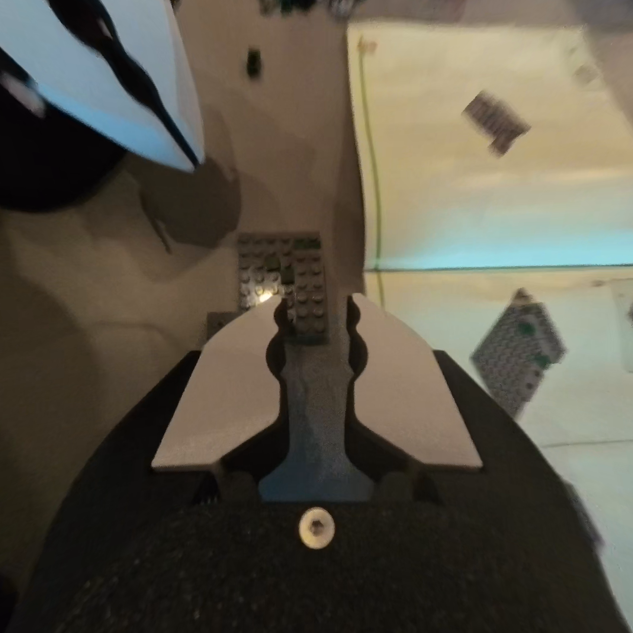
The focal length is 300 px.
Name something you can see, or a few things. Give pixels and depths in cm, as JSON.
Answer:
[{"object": "small grey plate", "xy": [309, 308], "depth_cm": 16.2}]

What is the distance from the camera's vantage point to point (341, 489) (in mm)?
152

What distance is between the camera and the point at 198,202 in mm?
185

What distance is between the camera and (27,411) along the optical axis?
154 millimetres

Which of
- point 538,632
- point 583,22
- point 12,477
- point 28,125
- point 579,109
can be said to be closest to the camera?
point 538,632

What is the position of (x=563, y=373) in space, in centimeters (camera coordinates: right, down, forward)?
(13.7, 3.2, 16.7)

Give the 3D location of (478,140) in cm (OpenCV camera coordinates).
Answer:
(10.1, -11.0, 18.8)

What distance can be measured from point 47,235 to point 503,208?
265 mm

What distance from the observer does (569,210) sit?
17.2 cm

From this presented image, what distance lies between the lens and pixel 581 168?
178 mm

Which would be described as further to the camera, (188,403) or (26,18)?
(26,18)

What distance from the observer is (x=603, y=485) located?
15.5 centimetres

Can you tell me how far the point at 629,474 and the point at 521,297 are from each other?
0.106 metres

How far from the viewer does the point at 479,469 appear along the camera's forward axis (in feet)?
0.204

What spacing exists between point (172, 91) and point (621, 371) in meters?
0.265

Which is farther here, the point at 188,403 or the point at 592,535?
the point at 592,535

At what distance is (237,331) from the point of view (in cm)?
10.3

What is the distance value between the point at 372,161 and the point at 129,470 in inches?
7.26
